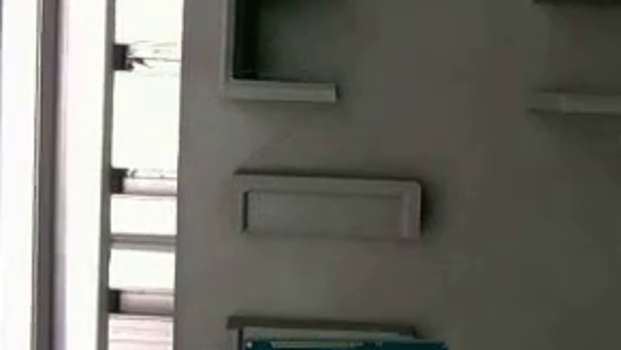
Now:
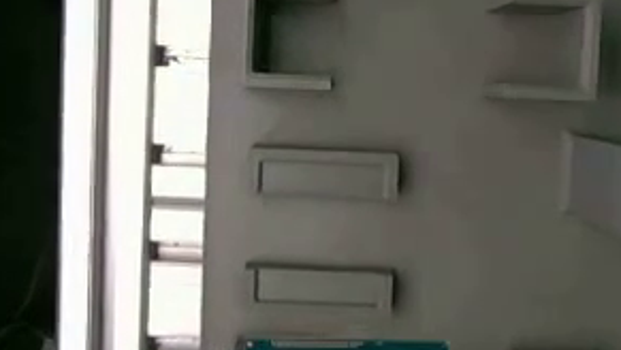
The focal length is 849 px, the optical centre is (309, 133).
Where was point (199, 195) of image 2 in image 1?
[169, 232]
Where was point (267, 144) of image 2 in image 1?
[254, 169]
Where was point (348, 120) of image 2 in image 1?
[357, 138]
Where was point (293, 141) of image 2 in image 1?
[287, 165]
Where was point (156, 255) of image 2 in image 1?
[117, 305]
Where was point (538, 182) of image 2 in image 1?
[595, 216]
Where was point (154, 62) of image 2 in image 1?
[113, 65]
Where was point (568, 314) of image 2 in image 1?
out of view
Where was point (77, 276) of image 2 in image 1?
[18, 333]
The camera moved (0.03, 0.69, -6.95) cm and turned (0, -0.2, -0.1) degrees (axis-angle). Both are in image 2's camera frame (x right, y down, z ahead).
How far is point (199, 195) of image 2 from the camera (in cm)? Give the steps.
Match in image 1: (169, 232)
Lens distortion: small
With the camera's turn undone = (169, 232) rotated by (0, 0.2, 0.1) degrees = (172, 232)
Disparity in y = 232 − 195 = 37 px
Pixels from centre = 232 − 133 = 99 px
Depth = (focal length × move down − pixels from centre × move ahead) / disparity = (849 × 0.69 − 99 × (-6.95)) / 37 = (585.81 − (-688.05)) / 37 = 1273.86 / 37 = 34.4 cm
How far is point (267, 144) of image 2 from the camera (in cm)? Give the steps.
Match in image 1: (254, 169)
Lens distortion: small
With the camera's turn undone = (254, 169) rotated by (0, 0.2, 0.1) degrees = (257, 169)
Disparity in y = 169 − 144 = 25 px
Pixels from centre = 169 − 133 = 36 px
Depth = (focal length × move down − pixels from centre × move ahead) / disparity = (849 × 0.69 − 36 × (-6.95)) / 25 = (585.81 − (-250.2)) / 25 = 836.01 / 25 = 33.4 cm
